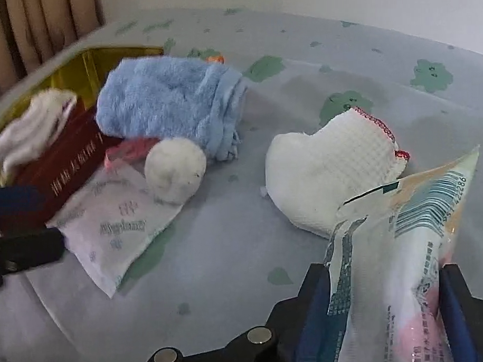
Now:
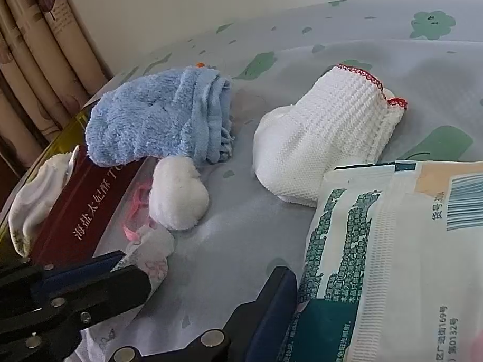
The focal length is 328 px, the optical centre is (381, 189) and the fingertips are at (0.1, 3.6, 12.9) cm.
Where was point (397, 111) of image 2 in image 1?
[401, 163]
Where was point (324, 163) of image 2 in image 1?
[338, 202]
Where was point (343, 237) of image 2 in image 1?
[340, 260]
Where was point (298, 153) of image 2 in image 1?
[315, 187]
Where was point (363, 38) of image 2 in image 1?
[369, 72]
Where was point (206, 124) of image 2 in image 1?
[222, 124]
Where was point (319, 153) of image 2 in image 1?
[335, 192]
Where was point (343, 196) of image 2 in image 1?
[344, 225]
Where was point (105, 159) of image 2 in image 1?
[113, 128]
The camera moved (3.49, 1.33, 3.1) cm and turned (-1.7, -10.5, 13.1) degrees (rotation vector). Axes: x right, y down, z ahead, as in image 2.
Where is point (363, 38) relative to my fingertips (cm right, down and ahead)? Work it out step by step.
Match in image 1: (369, 72)
Lens distortion: large, but it mostly cancels out here
With the camera's turn undone = (369, 72) rotated by (1.7, 10.5, -13.1) degrees = (401, 60)
Shift in x = 401 - 363 = 38 px
Pixels from centre = 401 - 381 = 20 px
Depth = (focal length · move right - pixels from centre · move ahead) / shift = (328 · 3.49 - 20 · 3.1) / 38 = (1144.72 - 62) / 38 = 1082.72 / 38 = 28.5 cm
Right of the camera ≈ -1.7 cm
Down from the camera ≈ -14.2 cm
From the fingertips = (right, down, depth) - fingertips = (-1.7, -14.2, 28.5) - (0.1, 3.6, 12.9) = (-1.8, -17.8, 15.6) cm
If I closed now, would that point be between the fingertips? no
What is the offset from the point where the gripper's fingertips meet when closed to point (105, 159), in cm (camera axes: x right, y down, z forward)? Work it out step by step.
Match in image 1: (113, 128)
Lens distortion: too large to triangulate
Depth by eye ≈ 16.5 cm
Right of the camera ≈ -19.1 cm
Down from the camera ≈ -2.1 cm
From the fingertips = (right, down, depth) - fingertips = (-19.1, -2.1, 16.5) - (0.1, 3.6, 12.9) = (-19.2, -5.7, 3.6) cm
If I closed now, would that point be between the fingertips? no
